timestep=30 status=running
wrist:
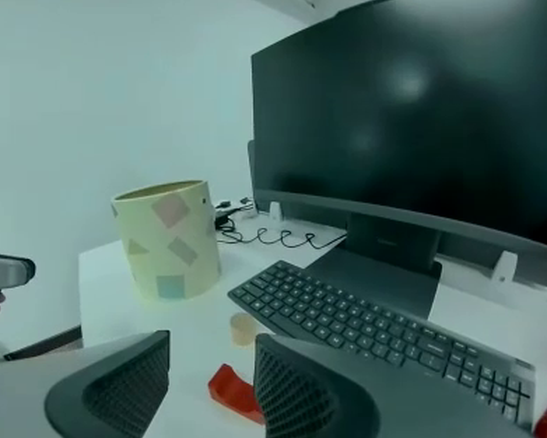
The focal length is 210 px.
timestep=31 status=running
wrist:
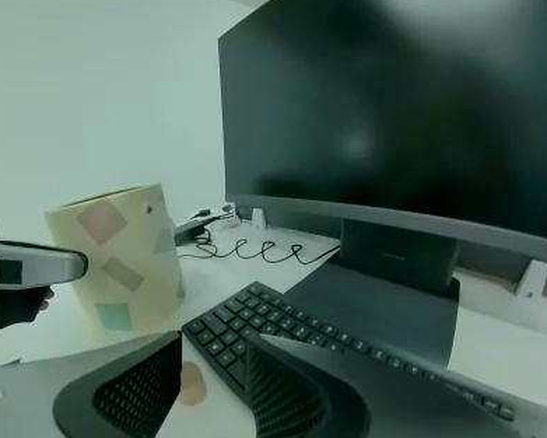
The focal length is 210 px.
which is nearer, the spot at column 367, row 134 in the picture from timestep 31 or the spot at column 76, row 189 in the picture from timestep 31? Of the spot at column 367, row 134 in the picture from timestep 31 and the spot at column 76, row 189 in the picture from timestep 31, the lower depth value goes to the spot at column 367, row 134 in the picture from timestep 31.
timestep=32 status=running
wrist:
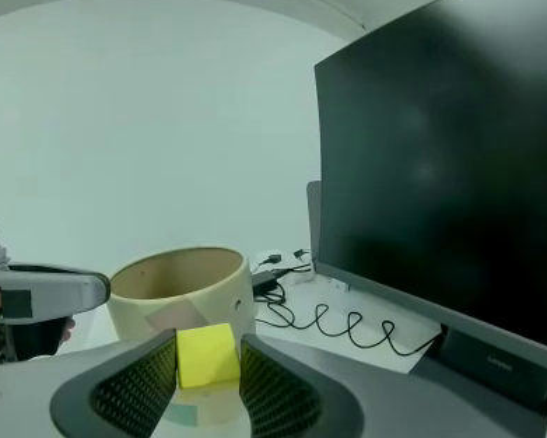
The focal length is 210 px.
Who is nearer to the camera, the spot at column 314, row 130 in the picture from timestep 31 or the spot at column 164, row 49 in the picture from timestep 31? Depth-wise, of the spot at column 314, row 130 in the picture from timestep 31 and the spot at column 164, row 49 in the picture from timestep 31, the nearer is the spot at column 314, row 130 in the picture from timestep 31.
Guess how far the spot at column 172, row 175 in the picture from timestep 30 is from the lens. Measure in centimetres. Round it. The picture puts the spot at column 172, row 175 in the picture from timestep 30 at a depth of 126 cm.
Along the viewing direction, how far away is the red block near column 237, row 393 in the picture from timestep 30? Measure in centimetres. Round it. The z-distance from the camera to the red block near column 237, row 393 in the picture from timestep 30 is 16 cm.
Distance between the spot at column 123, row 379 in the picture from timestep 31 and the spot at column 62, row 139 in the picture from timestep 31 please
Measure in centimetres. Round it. Measured in 3D, the distance from the spot at column 123, row 379 in the picture from timestep 31 to the spot at column 62, row 139 in the picture from timestep 31 is 72 cm.
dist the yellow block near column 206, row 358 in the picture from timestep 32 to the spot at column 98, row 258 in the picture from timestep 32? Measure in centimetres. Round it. The spot at column 98, row 258 in the picture from timestep 32 lies at a distance from the yellow block near column 206, row 358 in the picture from timestep 32 of about 60 cm.
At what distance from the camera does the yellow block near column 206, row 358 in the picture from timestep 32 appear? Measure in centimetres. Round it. Measured from the camera, the yellow block near column 206, row 358 in the picture from timestep 32 is 10 cm away.
